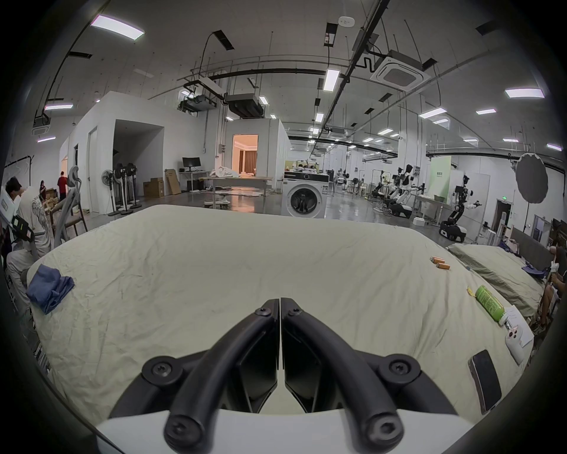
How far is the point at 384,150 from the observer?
6720 mm

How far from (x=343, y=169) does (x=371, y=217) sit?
441.1 cm

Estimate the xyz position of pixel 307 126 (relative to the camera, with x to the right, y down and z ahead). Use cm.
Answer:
(127.0, -534.7, 779.8)

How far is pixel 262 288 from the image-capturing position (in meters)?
0.39

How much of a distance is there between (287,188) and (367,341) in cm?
197.1

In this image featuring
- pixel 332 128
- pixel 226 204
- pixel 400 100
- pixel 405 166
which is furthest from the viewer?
pixel 332 128

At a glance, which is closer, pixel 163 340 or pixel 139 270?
pixel 163 340

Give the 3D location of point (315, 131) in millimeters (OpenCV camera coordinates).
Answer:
(1639, -4938, 7603)

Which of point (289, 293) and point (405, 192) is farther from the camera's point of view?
point (405, 192)

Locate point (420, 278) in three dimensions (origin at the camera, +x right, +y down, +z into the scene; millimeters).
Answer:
(458, 171, 420)

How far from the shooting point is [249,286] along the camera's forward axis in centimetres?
38.7

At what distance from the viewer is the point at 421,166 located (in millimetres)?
5024

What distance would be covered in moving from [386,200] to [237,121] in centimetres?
656.9

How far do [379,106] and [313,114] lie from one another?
371.8 centimetres

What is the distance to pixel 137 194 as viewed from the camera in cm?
451.4

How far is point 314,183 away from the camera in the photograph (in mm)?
2018

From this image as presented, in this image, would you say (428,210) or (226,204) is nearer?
(226,204)

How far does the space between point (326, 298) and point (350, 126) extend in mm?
9961

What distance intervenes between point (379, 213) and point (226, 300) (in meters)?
4.93

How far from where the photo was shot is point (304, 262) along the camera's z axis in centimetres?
51.5

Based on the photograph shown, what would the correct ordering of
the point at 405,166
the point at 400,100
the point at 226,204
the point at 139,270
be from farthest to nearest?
the point at 405,166 → the point at 400,100 → the point at 226,204 → the point at 139,270

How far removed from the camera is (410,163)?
5.14 meters

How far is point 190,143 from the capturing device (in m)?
5.21
